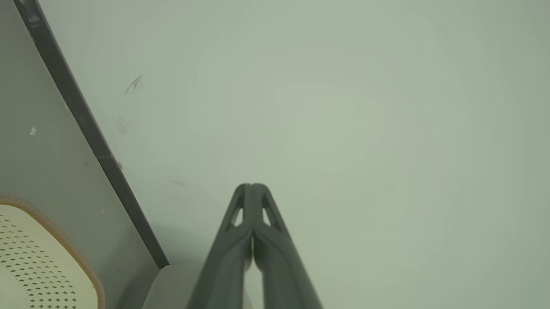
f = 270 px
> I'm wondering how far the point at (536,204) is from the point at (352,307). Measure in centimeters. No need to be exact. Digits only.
59
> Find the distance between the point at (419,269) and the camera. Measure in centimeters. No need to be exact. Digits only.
76
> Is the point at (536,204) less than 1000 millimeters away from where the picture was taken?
yes
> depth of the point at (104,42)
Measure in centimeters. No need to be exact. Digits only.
47
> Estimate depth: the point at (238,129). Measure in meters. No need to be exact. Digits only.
0.56
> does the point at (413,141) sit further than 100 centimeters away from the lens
no
